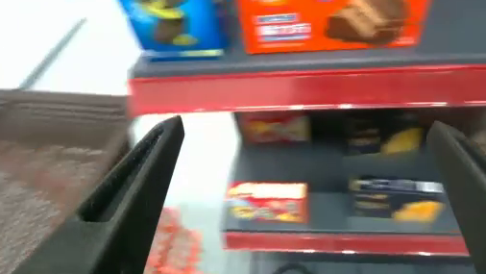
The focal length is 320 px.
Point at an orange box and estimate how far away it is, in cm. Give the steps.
Location: (330, 10)
Edge pixels: (239, 12), (425, 12)
Size in pixels = 425 − 239 = 186 px
Actual size ≈ 17.5 cm
Depth = focal length × actual size ÷ size in pixels = 320 × 17.5 ÷ 186 = 30.1 cm
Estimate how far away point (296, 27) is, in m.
0.312
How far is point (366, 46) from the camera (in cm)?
32.8
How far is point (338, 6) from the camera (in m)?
0.294
